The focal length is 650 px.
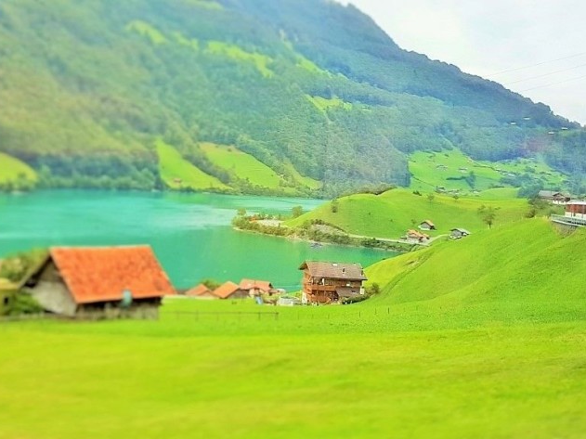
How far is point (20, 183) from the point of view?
10.2 metres

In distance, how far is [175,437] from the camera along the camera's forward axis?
28.7 ft

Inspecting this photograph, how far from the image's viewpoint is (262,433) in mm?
9038

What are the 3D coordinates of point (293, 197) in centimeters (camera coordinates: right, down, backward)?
(0, -59, -1726)

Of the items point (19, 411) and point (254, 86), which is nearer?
point (19, 411)

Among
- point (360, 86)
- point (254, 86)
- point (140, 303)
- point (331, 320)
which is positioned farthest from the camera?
point (360, 86)

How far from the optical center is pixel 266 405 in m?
10.0

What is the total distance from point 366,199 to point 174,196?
16.7 m

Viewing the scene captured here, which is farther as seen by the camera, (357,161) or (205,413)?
(357,161)

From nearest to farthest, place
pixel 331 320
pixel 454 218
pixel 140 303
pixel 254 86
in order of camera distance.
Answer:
pixel 140 303, pixel 254 86, pixel 331 320, pixel 454 218

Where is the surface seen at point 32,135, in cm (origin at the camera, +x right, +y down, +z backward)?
(-408, -133, -1044)

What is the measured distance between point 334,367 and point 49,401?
201 inches

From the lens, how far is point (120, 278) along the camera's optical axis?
34.2 ft

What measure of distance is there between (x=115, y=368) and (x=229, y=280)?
140 inches

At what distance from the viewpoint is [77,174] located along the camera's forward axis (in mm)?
10607

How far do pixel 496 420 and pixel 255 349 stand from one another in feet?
13.9

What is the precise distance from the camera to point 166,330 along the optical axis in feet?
34.9

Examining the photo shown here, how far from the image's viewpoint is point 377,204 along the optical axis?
29.8 metres

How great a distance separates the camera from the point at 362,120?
79.5ft

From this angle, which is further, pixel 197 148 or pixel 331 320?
pixel 331 320

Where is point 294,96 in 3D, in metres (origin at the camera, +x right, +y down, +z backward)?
(0.05, -3.02, -16.09)

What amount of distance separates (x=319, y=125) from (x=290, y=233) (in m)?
3.25

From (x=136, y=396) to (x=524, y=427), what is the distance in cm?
564
